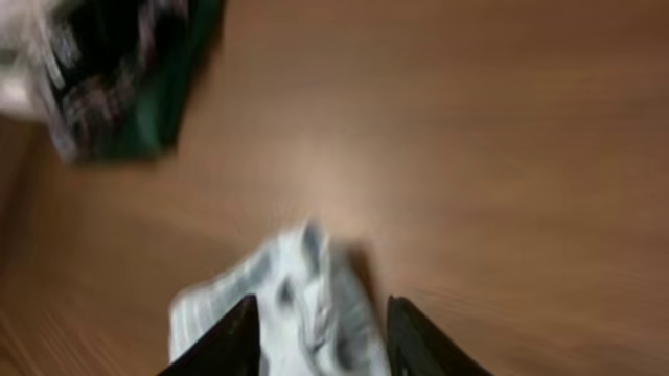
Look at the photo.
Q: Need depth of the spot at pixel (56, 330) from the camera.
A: 15.2 inches
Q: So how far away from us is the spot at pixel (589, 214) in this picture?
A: 6.6 inches
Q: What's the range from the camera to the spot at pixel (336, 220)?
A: 9.5 inches
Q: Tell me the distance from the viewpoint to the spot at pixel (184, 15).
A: 14.6 inches
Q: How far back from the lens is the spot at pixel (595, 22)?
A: 7.6 inches
